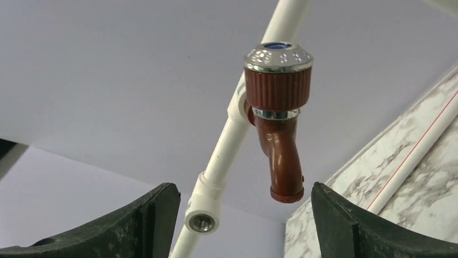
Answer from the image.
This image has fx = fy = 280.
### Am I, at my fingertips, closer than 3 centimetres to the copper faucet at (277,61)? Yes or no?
No

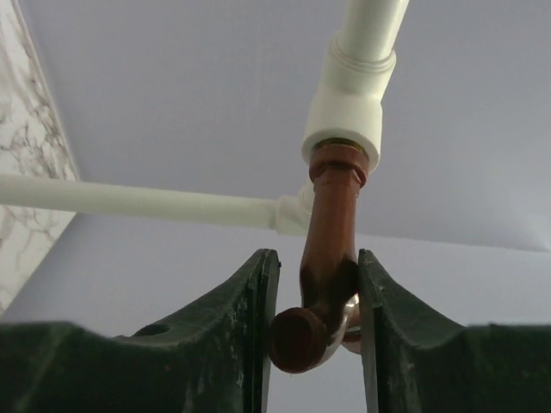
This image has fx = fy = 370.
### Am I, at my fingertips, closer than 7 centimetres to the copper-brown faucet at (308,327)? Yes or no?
Yes

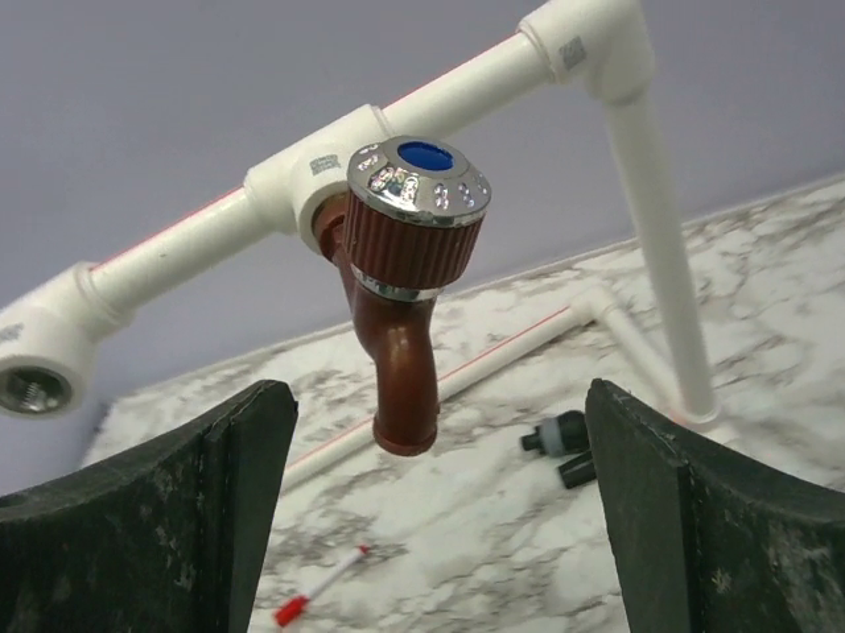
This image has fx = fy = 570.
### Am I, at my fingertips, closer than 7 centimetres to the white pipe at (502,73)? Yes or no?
No

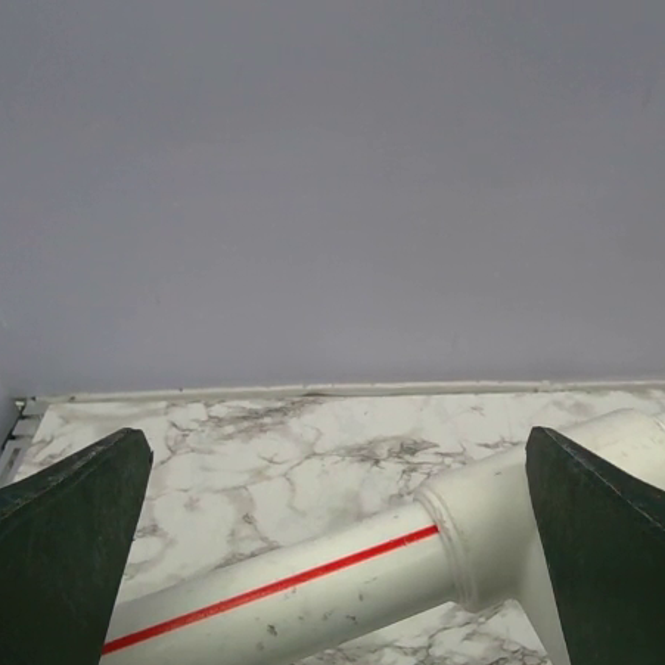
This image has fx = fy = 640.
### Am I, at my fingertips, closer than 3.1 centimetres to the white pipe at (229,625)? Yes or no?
No

